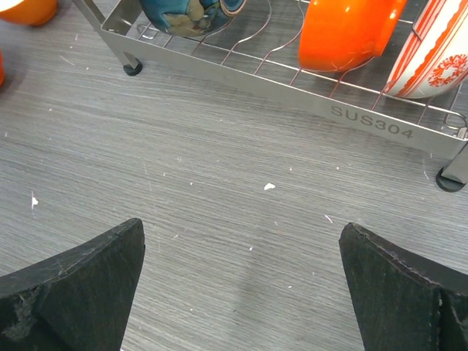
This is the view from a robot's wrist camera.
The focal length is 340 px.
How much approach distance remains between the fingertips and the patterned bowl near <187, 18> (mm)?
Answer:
About 233 mm
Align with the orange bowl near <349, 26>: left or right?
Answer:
Right
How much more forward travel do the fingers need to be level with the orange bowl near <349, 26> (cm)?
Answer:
About 15.9 cm
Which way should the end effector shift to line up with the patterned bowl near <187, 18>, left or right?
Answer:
Left
